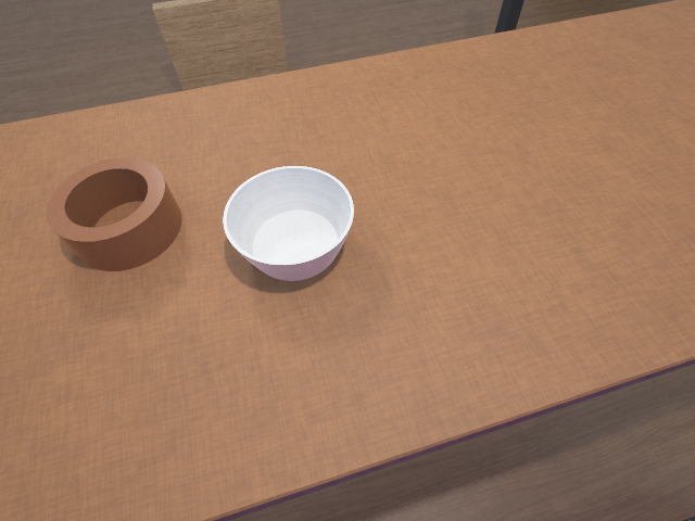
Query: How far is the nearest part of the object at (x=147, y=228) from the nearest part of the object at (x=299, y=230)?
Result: about 2.5in
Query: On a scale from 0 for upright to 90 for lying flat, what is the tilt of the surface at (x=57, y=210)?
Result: about 90°
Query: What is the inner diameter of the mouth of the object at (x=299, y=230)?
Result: about 4.4in
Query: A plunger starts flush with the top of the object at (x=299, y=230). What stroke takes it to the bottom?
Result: about 1.8in
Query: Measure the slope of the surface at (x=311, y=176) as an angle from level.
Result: about 77°
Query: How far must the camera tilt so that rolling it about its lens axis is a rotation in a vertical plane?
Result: about 55°
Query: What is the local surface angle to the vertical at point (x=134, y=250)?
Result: about 0°
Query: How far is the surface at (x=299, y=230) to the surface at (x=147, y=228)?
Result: about 5.6in
